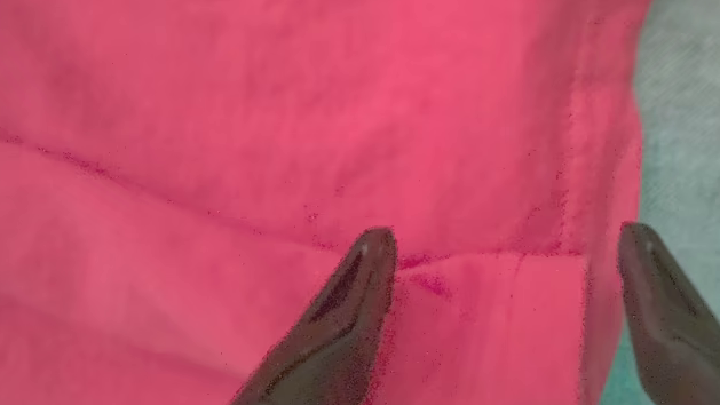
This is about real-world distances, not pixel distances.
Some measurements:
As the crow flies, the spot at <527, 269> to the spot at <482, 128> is 2.9 cm.
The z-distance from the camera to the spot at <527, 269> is 9.9 cm.
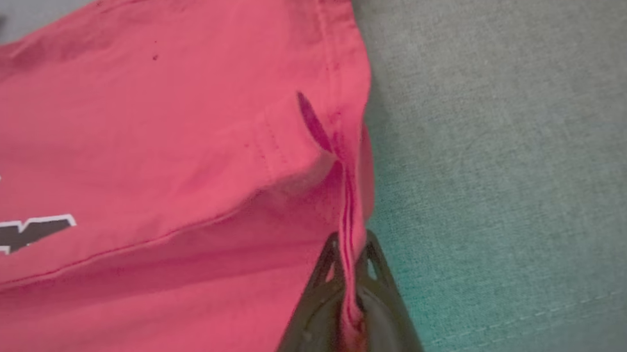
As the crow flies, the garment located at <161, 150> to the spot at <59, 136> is 6.9 cm.
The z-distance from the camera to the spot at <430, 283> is 11.9 cm.
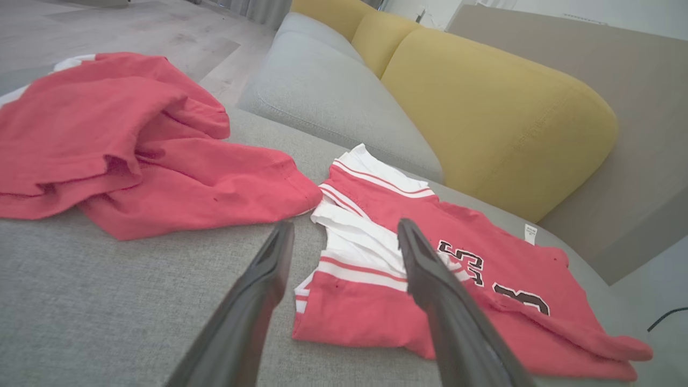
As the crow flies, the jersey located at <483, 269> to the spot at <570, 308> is 15.0 cm.
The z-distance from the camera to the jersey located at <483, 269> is 31.6 cm.
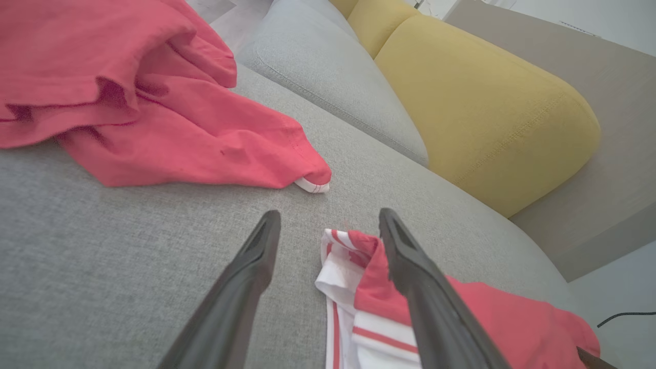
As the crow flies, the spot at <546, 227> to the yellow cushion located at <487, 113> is 39.1 cm.
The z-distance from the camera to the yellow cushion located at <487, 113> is 66.3 cm.
